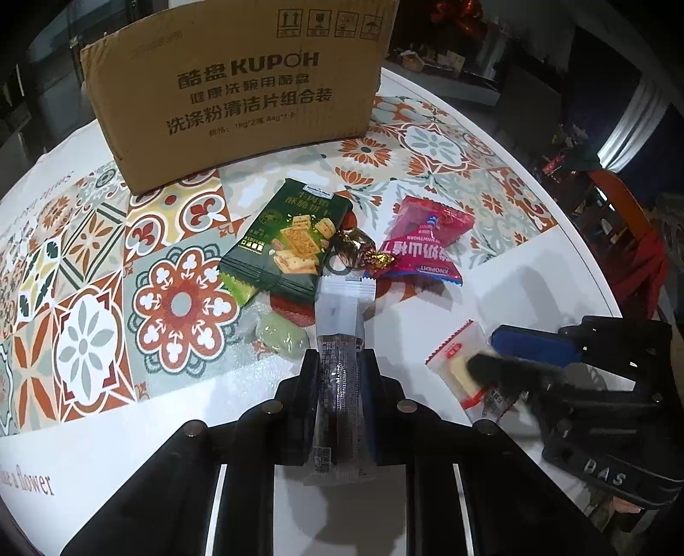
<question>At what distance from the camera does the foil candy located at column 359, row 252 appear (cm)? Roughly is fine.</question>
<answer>I'd say 15cm.</answer>
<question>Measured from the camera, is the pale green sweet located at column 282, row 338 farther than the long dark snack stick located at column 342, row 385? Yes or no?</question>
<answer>Yes</answer>
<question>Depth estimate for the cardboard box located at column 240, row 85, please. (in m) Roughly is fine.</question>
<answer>0.14m or so.</answer>
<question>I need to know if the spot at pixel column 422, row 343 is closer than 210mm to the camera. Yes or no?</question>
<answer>Yes</answer>
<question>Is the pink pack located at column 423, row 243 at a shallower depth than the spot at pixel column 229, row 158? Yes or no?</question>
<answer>Yes</answer>
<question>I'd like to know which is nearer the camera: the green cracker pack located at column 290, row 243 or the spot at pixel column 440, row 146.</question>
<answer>The green cracker pack located at column 290, row 243, by the look of it.</answer>
